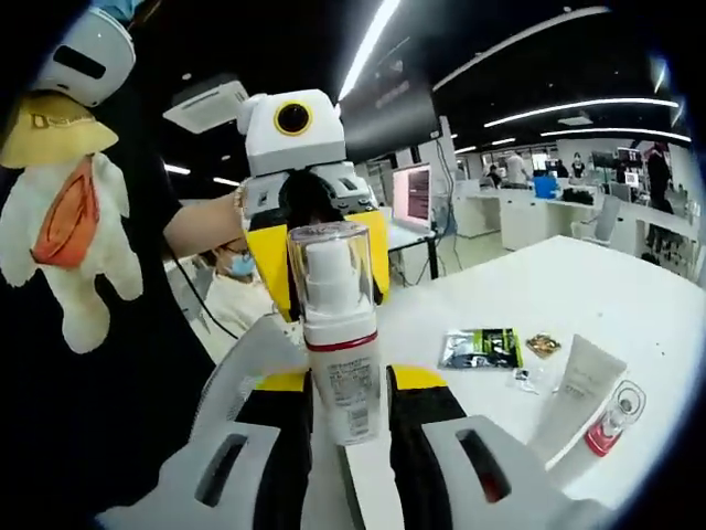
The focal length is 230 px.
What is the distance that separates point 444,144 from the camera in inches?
164.26

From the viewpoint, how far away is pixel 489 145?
4.292 m

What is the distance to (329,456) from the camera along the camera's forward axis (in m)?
0.246

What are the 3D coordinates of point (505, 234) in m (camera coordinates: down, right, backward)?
(-0.393, 2.010, -2.509)

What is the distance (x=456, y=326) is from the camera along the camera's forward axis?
1.535 feet

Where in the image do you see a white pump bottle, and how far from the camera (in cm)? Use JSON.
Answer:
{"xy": [337, 348], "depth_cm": 7.6}

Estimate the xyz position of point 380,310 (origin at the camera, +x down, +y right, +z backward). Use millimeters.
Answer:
(124, 82, -621)

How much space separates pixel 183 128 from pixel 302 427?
3612 millimetres

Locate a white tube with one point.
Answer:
(577, 387)

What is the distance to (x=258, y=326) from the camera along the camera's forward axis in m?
0.324

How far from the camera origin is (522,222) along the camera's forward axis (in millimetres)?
2165

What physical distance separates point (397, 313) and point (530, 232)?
2.506 meters

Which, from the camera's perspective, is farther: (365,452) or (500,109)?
(500,109)

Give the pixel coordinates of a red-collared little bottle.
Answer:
[610,417]

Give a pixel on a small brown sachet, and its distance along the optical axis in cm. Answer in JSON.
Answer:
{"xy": [543, 345], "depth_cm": 31.3}

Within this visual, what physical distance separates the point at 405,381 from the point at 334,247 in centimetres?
6.2

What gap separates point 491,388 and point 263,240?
0.382 metres

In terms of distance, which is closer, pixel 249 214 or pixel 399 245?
pixel 249 214

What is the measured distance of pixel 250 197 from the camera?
0.137m

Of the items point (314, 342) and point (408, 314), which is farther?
point (408, 314)

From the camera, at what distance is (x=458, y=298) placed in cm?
57.9

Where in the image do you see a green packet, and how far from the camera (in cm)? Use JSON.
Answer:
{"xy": [480, 348], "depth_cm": 37.3}
